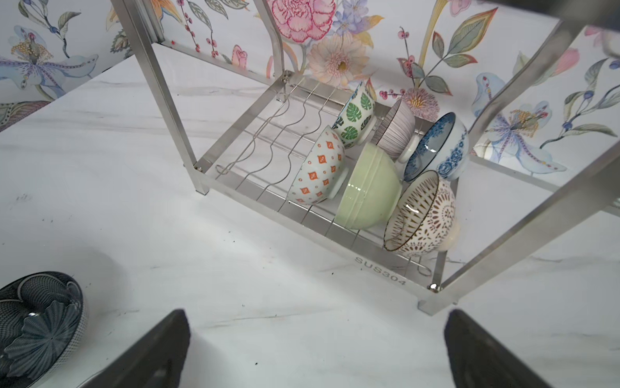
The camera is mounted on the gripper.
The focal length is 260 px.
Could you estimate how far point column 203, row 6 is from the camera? Looks like 23.7in.
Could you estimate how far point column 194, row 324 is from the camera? Looks like 13.6in.
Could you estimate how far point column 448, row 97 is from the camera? Looks like 19.7in.
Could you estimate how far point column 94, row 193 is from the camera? Looks like 17.3in.
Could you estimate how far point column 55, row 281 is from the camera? Looks like 12.6in.
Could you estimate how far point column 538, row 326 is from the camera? Looks like 14.0in.
